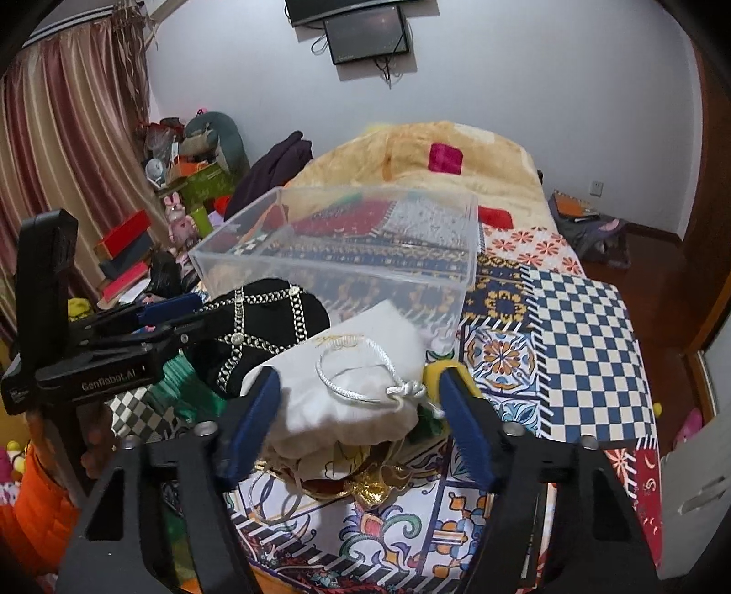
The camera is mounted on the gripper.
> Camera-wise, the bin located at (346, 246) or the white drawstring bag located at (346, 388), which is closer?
the white drawstring bag
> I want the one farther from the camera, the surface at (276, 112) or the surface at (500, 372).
the surface at (276, 112)
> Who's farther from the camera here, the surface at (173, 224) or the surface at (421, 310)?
the surface at (173, 224)
